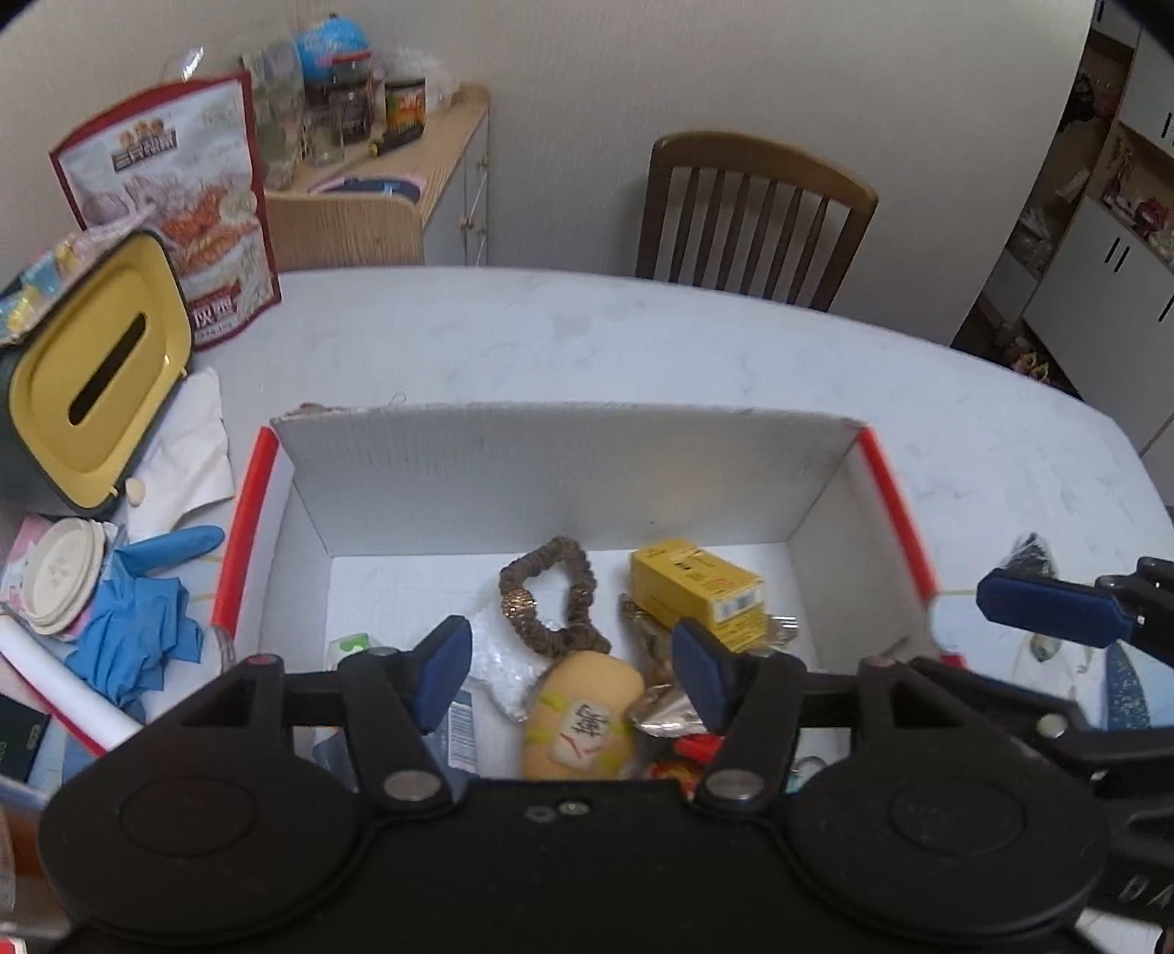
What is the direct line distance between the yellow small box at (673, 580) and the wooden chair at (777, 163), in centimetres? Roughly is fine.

92

